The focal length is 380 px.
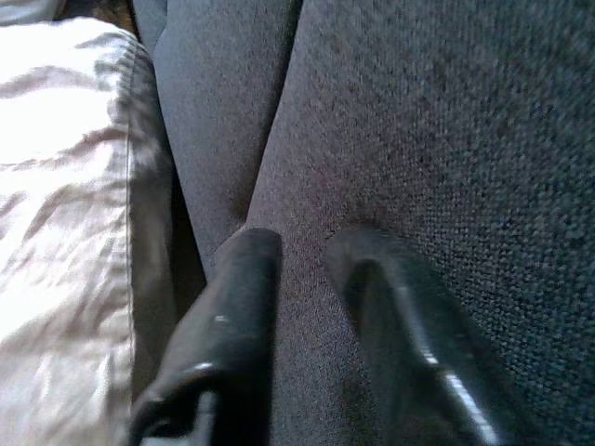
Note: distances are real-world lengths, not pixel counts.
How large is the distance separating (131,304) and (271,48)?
184 mm

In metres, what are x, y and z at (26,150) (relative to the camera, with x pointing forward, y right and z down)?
(0.279, -0.202, -0.051)

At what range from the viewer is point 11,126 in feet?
0.949

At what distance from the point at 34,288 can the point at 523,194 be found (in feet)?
0.844

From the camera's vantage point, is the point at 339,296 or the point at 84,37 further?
the point at 84,37

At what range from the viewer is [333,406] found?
0.477ft

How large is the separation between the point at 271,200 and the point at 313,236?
3.9cm

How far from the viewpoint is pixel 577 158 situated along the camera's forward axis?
0.203 feet

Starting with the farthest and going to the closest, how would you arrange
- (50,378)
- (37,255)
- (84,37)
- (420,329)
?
(84,37)
(37,255)
(50,378)
(420,329)

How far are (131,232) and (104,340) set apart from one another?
0.284 ft

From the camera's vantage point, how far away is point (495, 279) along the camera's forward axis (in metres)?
0.077

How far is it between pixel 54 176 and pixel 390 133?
27.1cm

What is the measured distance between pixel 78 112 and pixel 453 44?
1.083 feet

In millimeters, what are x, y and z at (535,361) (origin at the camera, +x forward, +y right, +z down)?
(73, 48, 29)

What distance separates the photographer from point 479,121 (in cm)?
7.3

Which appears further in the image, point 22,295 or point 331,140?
point 22,295

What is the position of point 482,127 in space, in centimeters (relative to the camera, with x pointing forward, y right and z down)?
(7.3, 3.7, -1.8)

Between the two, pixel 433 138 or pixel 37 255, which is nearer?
pixel 433 138

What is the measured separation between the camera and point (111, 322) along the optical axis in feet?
0.754

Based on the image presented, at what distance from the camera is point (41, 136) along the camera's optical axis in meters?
0.291

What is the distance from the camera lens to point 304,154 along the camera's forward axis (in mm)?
132

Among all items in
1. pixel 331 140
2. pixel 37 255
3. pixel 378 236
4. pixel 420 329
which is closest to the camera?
pixel 420 329

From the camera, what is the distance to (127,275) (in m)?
0.256
